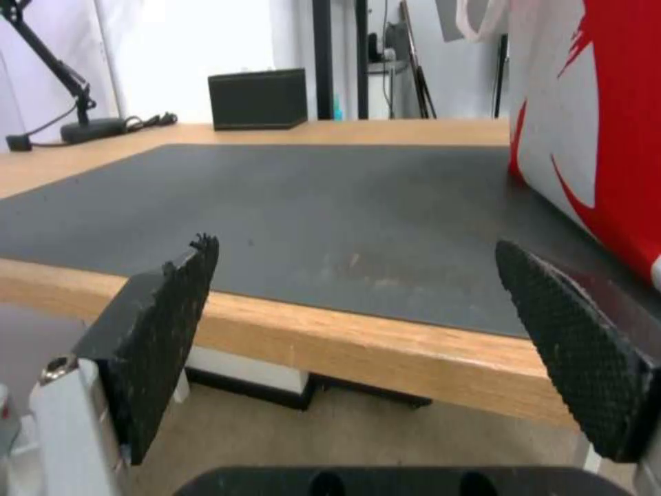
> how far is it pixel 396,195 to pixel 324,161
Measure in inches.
6.6
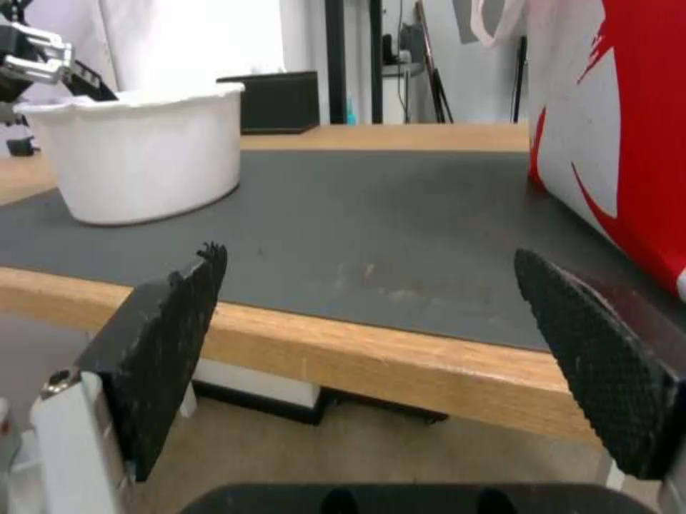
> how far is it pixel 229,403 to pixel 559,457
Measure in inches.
43.7
